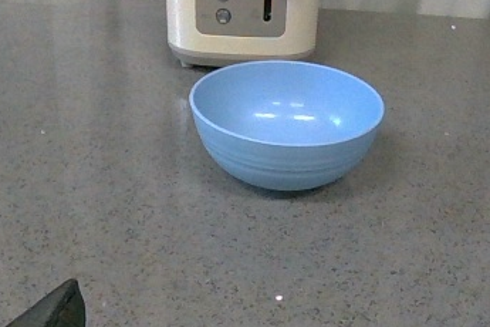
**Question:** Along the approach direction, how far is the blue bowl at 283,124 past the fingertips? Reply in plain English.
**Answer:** Looking down the gripper's axis, the fingertips are behind the blue bowl at 283,124 by 335 mm.

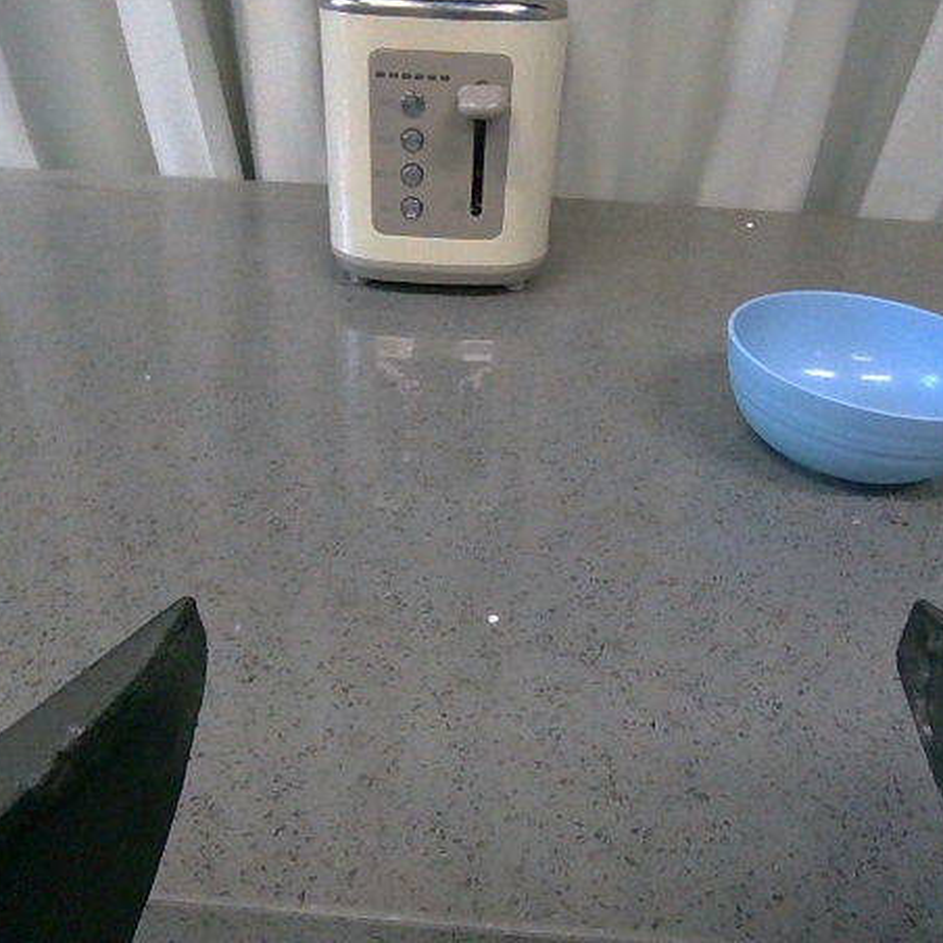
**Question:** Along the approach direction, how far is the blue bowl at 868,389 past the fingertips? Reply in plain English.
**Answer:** Looking down the gripper's axis, the fingertips are behind the blue bowl at 868,389 by 317 mm.

